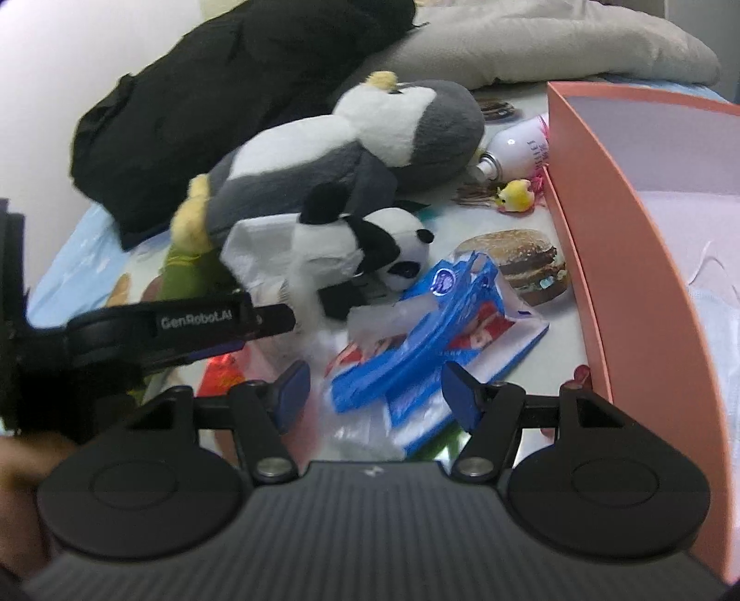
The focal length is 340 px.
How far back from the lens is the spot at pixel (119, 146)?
About 0.400 meters.

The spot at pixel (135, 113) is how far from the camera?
Roughly 0.403 meters.

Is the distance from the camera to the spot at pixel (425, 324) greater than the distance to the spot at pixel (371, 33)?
no

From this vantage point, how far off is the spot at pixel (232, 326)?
0.143 meters, roughly.

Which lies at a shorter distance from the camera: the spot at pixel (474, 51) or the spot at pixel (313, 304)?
The spot at pixel (313, 304), it seems.

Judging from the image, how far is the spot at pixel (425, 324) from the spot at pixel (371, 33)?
Around 0.389 meters, point to point.

